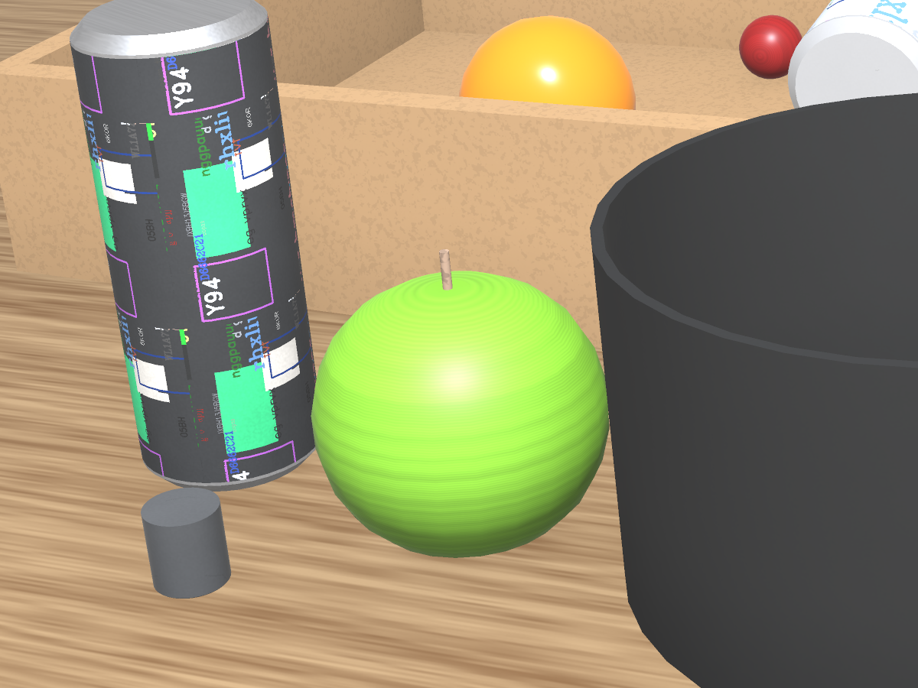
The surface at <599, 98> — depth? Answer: Approx. 29.8 inches.
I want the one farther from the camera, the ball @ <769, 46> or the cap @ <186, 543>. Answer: The ball.
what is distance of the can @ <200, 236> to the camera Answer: Approx. 22.6 inches.
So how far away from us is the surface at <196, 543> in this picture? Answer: Approx. 21.7 inches.
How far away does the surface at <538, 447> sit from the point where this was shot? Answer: Approx. 20.8 inches.
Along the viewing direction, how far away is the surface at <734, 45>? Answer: Approx. 36.5 inches.
